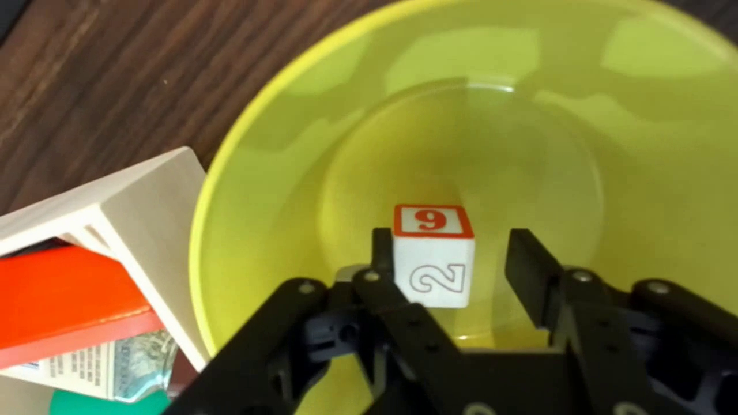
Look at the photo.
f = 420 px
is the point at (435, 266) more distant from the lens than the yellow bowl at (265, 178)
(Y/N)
Y
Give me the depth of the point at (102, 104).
about 17.2 cm
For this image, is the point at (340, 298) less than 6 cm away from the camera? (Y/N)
N
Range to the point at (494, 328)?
about 20.3 cm
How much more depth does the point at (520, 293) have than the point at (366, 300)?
about 3.9 cm
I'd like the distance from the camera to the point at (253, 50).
about 16.0 cm
